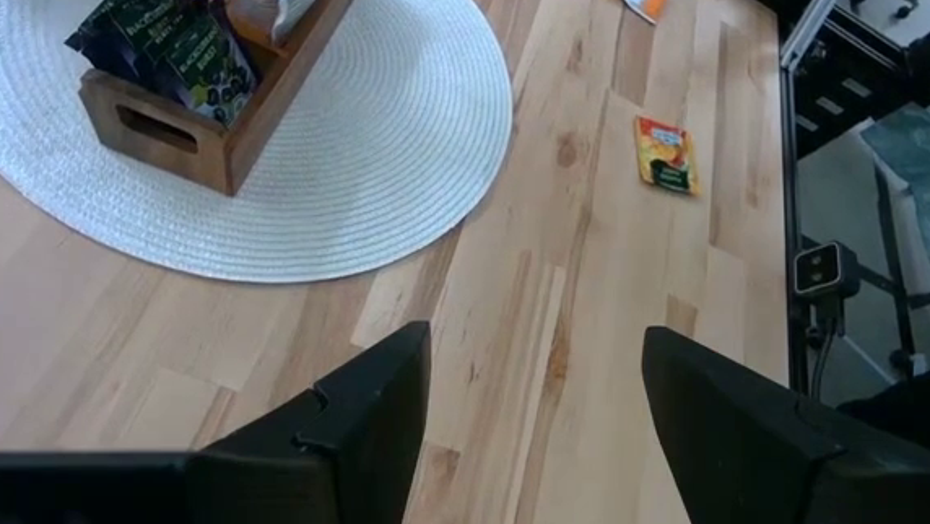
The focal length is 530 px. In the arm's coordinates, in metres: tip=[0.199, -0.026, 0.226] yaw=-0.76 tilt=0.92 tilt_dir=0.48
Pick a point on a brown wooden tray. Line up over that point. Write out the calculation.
Brown wooden tray: pixel (148, 127)
Spot straight below the gripper: (360, 476)
Gap right in the image ≈ -0.144 m
Gap up in the image ≈ 0.165 m
Image right, in the arm's axes = (cos(yaw), sin(yaw)) = (cos(-0.76), sin(-0.76)) = (0.725, -0.689)
Image up, in the arm's axes = (-sin(yaw), cos(yaw)) = (0.689, 0.725)
Move = gap right × image right + gap up × image up = -0.144 × (0.725, -0.689) + 0.165 × (0.689, 0.725) = (0.009, 0.219) m
Goal = tip + move = (0.199, -0.026) + (0.009, 0.219) = (0.208, 0.193) m
Length of the move = √(0.009² + 0.219²) = 0.219 m
Already lined up (within 0.02 m)? 0.219 ≥ 0.02, so no
